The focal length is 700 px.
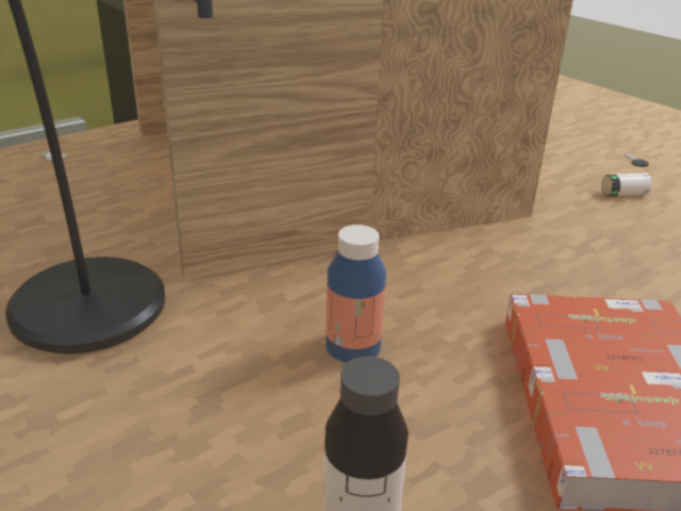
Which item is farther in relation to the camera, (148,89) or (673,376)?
(148,89)

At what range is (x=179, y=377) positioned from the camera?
533 millimetres

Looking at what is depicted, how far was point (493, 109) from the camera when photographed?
27.15 inches

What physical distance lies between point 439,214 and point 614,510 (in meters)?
0.36

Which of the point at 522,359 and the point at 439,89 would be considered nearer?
the point at 522,359

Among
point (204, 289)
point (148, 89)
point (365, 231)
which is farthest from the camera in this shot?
point (148, 89)

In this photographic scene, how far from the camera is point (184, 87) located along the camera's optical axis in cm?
55.7

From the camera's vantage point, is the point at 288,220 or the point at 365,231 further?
the point at 288,220

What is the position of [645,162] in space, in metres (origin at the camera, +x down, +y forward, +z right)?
(-0.122, 0.916, 0.401)

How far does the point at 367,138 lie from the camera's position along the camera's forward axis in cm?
64.8

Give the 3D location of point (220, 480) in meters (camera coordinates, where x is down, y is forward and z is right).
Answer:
(0.145, 0.449, -0.077)

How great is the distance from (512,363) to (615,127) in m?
0.61

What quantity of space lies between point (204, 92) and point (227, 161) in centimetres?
6.5

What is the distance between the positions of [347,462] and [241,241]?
12.97 inches

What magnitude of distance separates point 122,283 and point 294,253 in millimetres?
163

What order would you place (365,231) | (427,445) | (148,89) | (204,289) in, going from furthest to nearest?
(148,89) > (204,289) > (365,231) > (427,445)

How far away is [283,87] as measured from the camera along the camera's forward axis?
1.937 feet

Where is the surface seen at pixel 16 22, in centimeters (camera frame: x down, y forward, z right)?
(-15.7, 46.9, -21.8)

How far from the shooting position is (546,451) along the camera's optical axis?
1.524ft

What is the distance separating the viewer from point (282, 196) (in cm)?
64.2

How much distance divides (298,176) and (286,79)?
0.09 m

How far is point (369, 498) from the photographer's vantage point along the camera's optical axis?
36.6 cm

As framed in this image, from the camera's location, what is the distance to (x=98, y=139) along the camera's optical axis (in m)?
0.93
